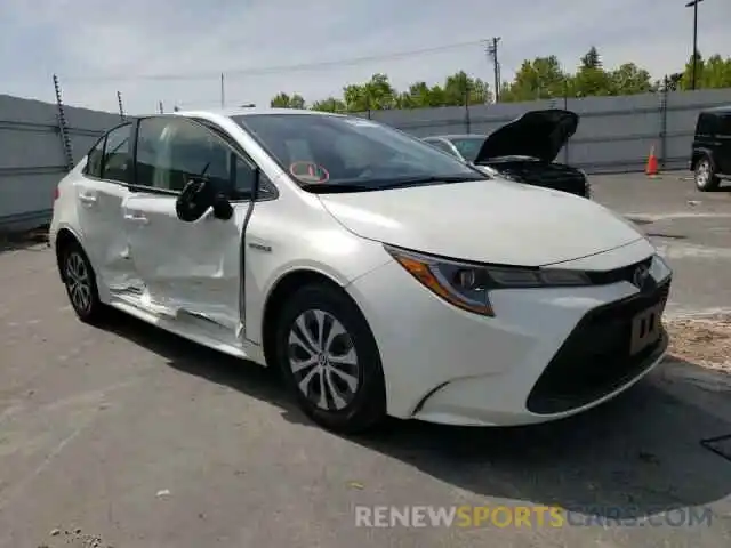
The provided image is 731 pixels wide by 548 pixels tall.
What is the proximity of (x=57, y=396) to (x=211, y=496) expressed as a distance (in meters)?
1.55

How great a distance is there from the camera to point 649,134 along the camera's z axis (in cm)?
2264

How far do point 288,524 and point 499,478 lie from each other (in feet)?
2.76

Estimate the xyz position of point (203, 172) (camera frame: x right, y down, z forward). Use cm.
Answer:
(-88, -55, 362)

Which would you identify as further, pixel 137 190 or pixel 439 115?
pixel 439 115

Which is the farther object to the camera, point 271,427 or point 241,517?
point 271,427

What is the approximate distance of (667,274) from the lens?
120 inches

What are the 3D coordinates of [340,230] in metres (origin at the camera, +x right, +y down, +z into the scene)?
(-0.10, -0.19, 2.83)

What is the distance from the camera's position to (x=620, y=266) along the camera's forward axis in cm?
269

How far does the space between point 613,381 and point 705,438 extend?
22.0 inches

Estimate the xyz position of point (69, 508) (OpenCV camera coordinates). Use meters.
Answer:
(-1.13, 0.90, 2.54)

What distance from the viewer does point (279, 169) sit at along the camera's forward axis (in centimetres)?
324

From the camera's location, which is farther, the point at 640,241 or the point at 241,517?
the point at 640,241

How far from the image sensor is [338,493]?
2562mm

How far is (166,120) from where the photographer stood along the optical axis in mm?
4086

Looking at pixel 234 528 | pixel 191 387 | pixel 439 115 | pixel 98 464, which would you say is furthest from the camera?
pixel 439 115

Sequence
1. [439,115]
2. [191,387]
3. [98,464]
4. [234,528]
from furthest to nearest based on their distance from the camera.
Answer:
[439,115], [191,387], [98,464], [234,528]

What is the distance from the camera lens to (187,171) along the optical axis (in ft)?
12.3

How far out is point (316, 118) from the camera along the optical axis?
3951 millimetres

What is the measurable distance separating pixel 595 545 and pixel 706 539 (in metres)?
0.37

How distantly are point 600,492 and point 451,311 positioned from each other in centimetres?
88

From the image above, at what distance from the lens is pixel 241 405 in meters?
3.41

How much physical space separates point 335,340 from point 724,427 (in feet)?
5.93
